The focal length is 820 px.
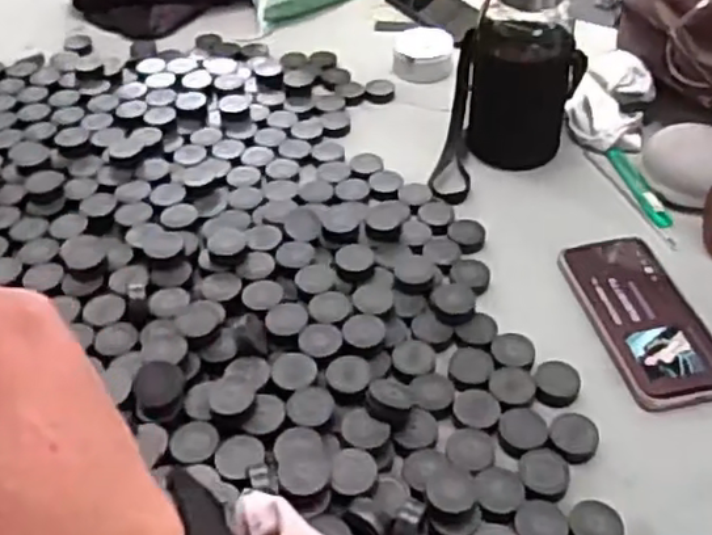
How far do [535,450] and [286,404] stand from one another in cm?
17.2

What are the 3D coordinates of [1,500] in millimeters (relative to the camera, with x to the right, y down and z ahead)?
(-73, 48, 175)

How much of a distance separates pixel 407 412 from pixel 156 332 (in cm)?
19.5

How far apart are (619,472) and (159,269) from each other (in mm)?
382

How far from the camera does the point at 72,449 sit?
192 millimetres

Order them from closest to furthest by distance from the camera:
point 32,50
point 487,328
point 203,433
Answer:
point 203,433 < point 487,328 < point 32,50

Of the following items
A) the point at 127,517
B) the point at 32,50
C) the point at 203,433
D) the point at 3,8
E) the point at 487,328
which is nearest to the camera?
the point at 127,517

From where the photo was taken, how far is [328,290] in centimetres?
66.6

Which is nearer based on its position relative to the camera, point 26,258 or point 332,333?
point 332,333

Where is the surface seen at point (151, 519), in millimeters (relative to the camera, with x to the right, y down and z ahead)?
(-50, 62, 210)

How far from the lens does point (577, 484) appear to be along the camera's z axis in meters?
0.550

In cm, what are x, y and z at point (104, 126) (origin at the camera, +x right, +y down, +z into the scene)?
(-25.6, -14.4, 82.9)

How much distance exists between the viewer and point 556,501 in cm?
54.2

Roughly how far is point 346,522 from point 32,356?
36.4cm

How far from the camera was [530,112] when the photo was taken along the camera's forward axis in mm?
778

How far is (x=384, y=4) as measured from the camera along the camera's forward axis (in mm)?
1032

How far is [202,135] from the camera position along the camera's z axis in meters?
0.828

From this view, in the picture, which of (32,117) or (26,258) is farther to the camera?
(32,117)

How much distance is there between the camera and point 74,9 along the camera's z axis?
1.038m

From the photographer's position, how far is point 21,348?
0.616 ft

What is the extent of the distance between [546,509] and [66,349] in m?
0.403

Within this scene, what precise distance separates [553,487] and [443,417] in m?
0.089
